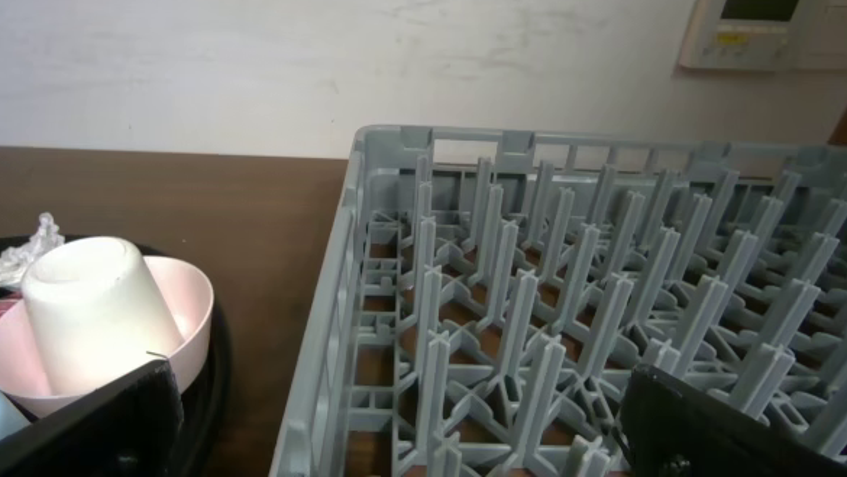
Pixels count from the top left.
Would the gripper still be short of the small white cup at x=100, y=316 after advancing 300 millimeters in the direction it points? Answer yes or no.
no
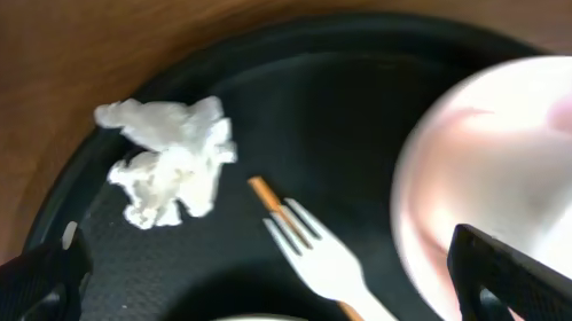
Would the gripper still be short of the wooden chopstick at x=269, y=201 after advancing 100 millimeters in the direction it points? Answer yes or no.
no
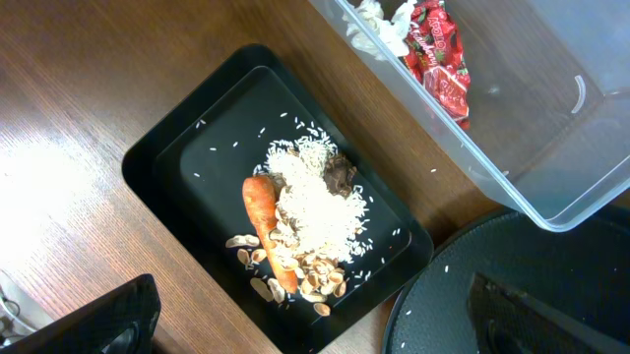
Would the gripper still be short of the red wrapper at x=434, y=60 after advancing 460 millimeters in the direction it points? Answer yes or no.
no
